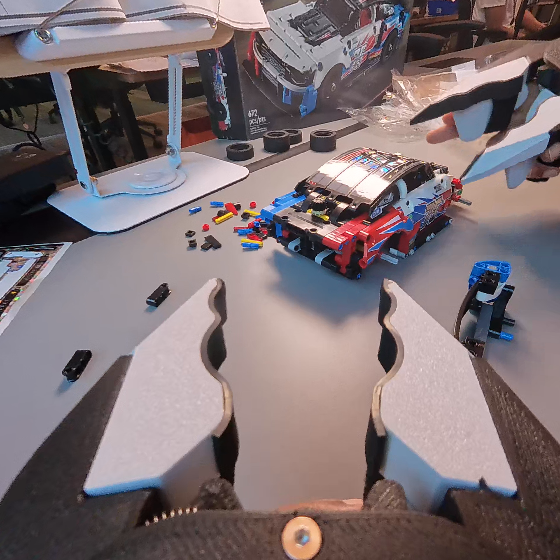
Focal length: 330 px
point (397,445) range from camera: 2.5in
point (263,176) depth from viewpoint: 19.3in
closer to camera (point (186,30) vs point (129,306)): point (129,306)
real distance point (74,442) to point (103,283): 10.6in
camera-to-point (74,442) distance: 2.7in
